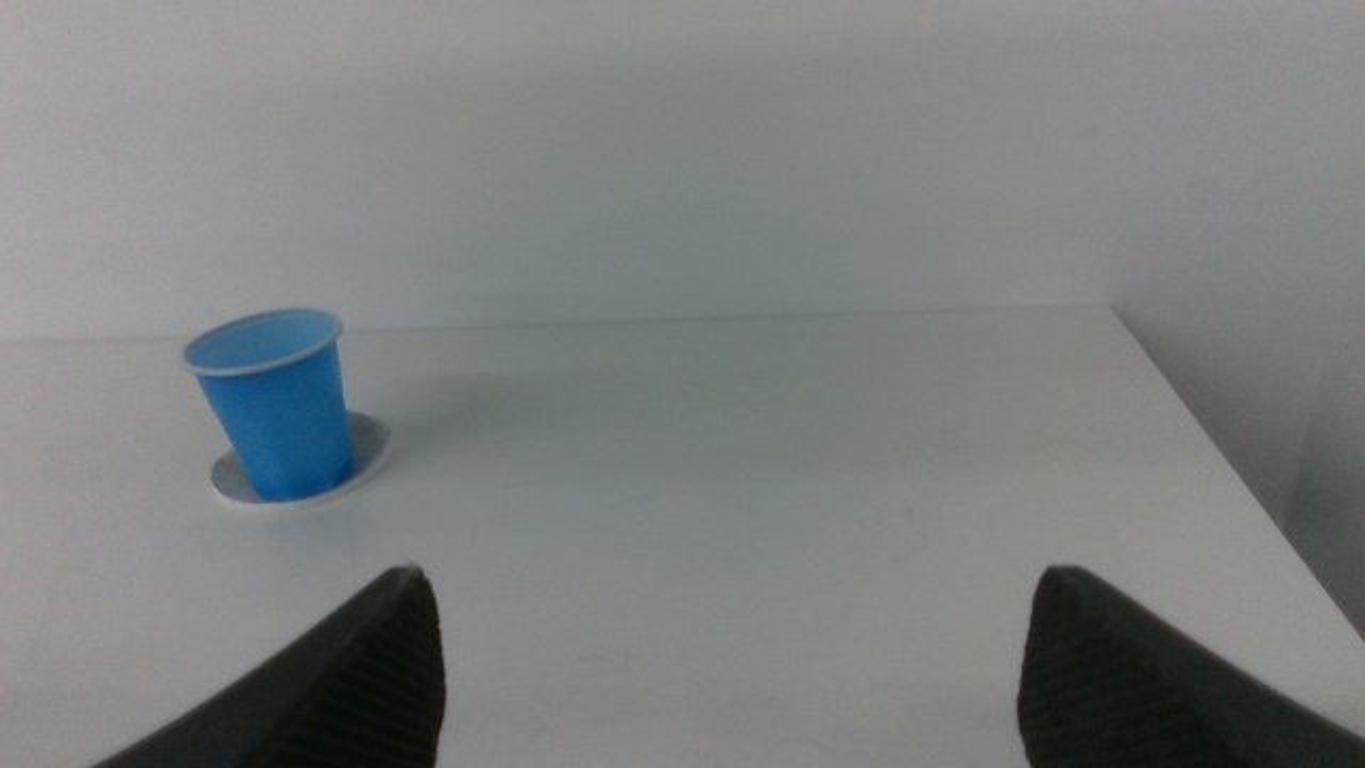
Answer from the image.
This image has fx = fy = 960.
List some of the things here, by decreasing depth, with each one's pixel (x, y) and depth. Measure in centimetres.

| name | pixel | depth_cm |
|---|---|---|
| round silver coaster | [370, 436] | 53.5 |
| blue plastic cup | [271, 380] | 44.1 |

